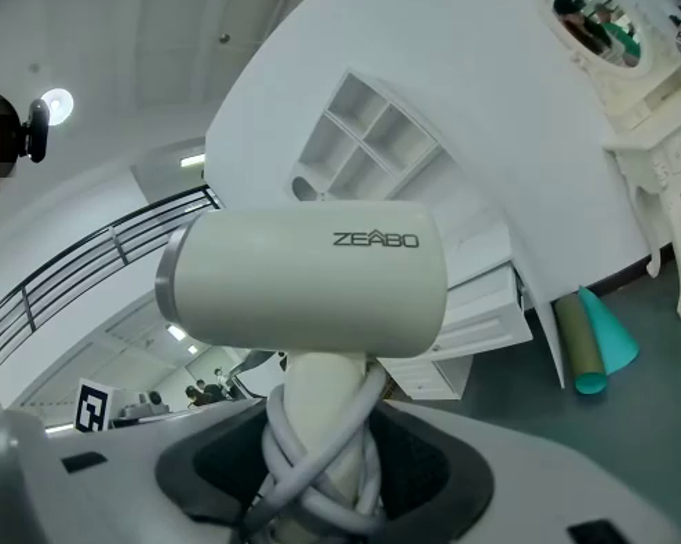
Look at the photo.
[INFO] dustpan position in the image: not in the image
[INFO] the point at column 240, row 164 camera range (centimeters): 221
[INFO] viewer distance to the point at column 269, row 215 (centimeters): 9
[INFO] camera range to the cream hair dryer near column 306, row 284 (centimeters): 8
